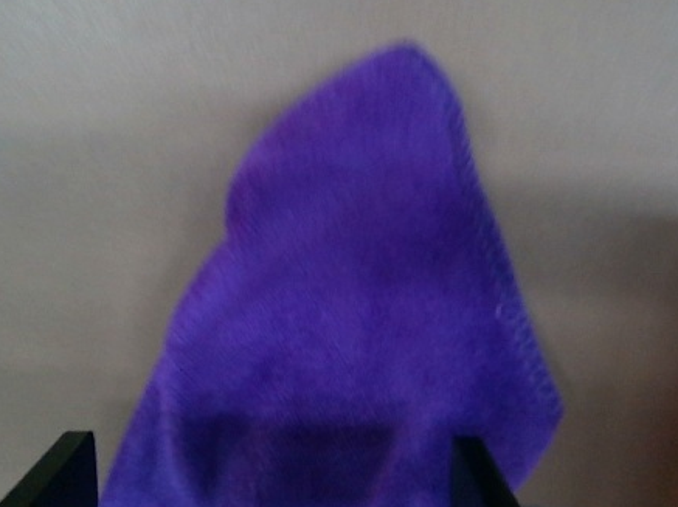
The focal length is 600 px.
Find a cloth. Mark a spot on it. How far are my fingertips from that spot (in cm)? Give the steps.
Where the fingertips would meet: pixel (279, 447), depth: about 16.4 cm
Cloth: pixel (351, 331), depth: about 16.7 cm
Forward = object depth - fingertip depth = 16.7 - 16.4 = 0.3 cm
Right of the fingertips: about 2.0 cm
Down from the fingertips: about -3.1 cm
Distance = sqrt(forward^2 + right^2 + down^2) = sqrt(0.3^2 + 2.0^2 + (-3.1)^2) = 3.7 cm
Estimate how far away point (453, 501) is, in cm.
14.2
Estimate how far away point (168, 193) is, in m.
0.170
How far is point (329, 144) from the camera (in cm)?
15.8
